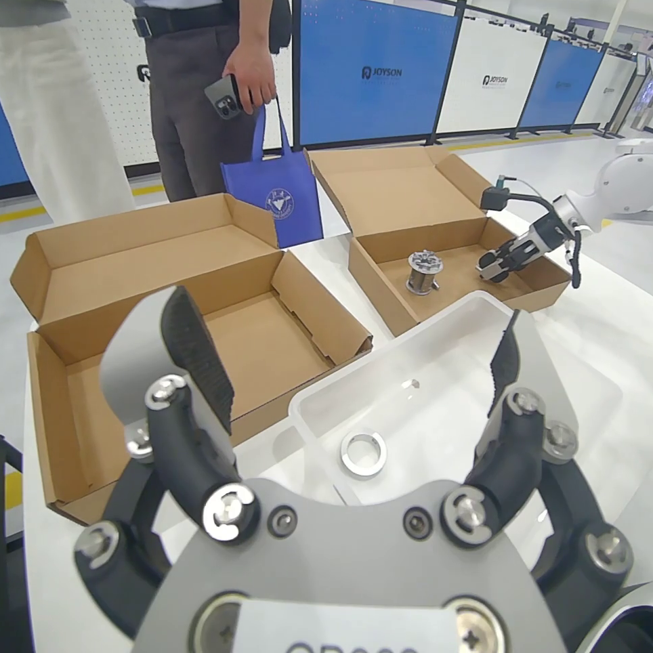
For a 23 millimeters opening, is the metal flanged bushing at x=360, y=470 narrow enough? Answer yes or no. no
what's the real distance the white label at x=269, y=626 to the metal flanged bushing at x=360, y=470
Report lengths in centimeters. 31.9 centimeters
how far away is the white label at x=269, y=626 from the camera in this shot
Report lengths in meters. 0.047 meters
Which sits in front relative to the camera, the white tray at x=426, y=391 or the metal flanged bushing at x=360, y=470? the metal flanged bushing
